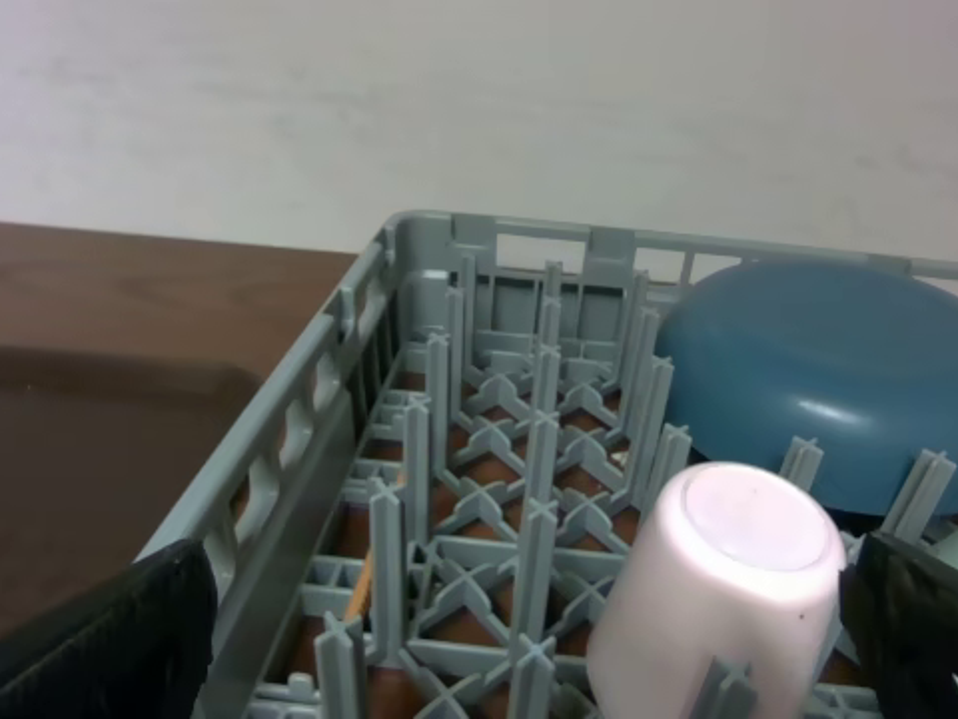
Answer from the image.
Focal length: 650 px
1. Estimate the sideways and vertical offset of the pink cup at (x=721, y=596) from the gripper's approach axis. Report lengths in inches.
Right 2.2 in, then down 2.5 in.
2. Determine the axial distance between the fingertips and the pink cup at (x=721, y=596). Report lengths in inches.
2.5 in.
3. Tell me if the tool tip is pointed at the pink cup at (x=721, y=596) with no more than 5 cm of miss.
Nope.
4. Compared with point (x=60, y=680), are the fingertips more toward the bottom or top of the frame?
Top.
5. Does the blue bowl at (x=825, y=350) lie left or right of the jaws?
Right.
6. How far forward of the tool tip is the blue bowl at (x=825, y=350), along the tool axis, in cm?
21.5 cm.
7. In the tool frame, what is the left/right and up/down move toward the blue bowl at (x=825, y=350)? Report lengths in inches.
Right 5.8 in, then down 2.2 in.
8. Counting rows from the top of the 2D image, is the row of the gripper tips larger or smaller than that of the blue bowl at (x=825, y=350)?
Larger.
